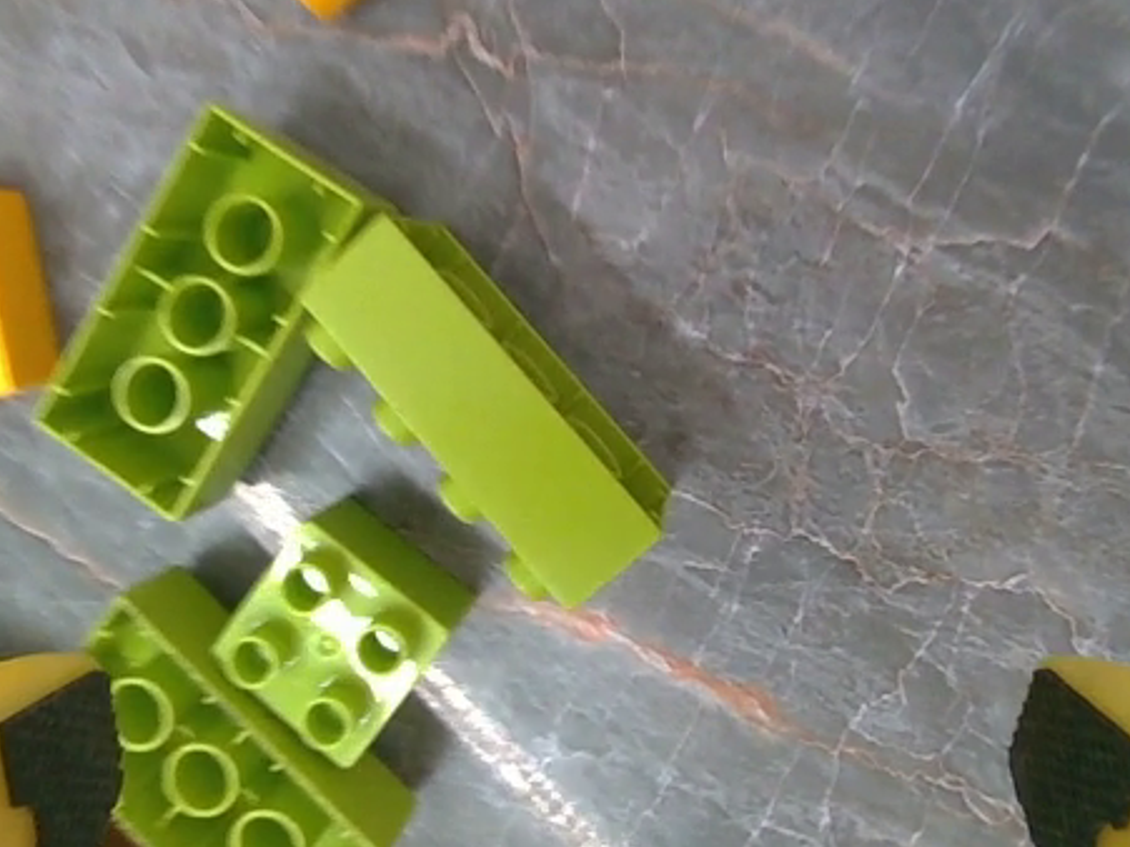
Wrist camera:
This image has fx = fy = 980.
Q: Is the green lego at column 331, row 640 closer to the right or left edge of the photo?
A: left
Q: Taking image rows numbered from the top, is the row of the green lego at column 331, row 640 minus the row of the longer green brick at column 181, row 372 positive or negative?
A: positive
